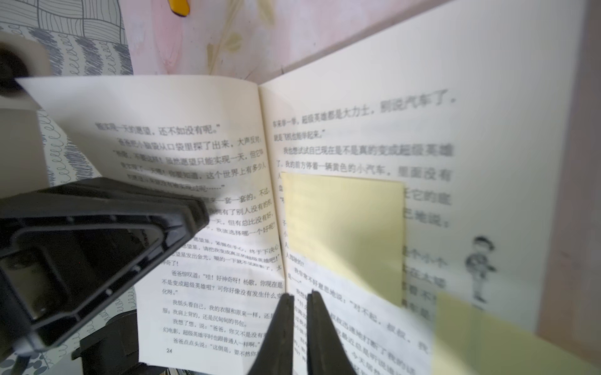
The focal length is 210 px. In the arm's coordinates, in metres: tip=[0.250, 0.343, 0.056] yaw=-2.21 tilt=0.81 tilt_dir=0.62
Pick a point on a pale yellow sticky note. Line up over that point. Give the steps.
Pale yellow sticky note: at (344, 233)
Where the gripper would land: (337, 273)
Error right in the picture ≈ 0.004 m
Error up in the picture ≈ 0.024 m
Picture right, in the arm's axes = (cos(yaw), sin(yaw)) = (cos(-2.21), sin(-2.21)) = (-0.597, -0.803)
Picture up, in the arm's axes = (-sin(yaw), cos(yaw)) = (0.803, -0.597)
Move = error right × picture right + error up × picture up = 0.004 × (-0.597, -0.803) + 0.024 × (0.803, -0.597) = (0.017, -0.018) m
New position = tip + move = (0.250, 0.343) + (0.017, -0.018) = (0.267, 0.325) m
Length of the move = √(0.017² + (-0.018)²) = 0.025 m
Lined up before the move (within 0.02 m)? 0.025 ≥ 0.02, so no
